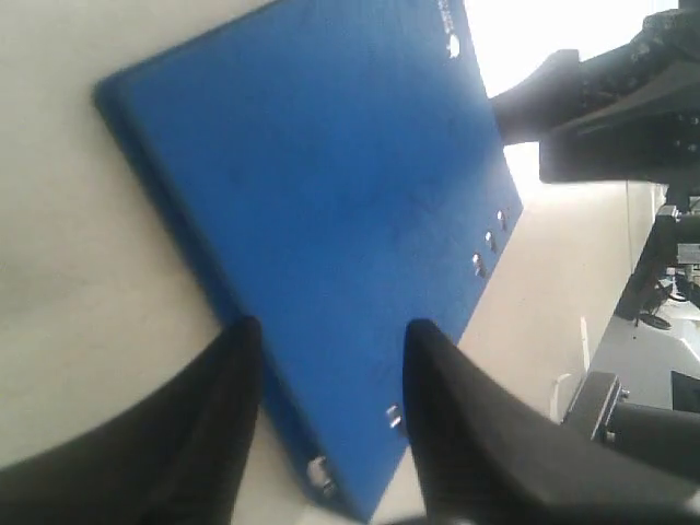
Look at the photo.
Measured from the camera, the spot at (496,331) is 0.324 m away.
Measured from the camera, the binder seen at (329,186) is 0.168 m away.
Measured from the camera, the spot at (238,61) is 0.142 m away.
Measured from the camera, the spot at (333,302) is 0.167 m away.
Measured from the camera, the spot at (155,82) is 0.122 m away.
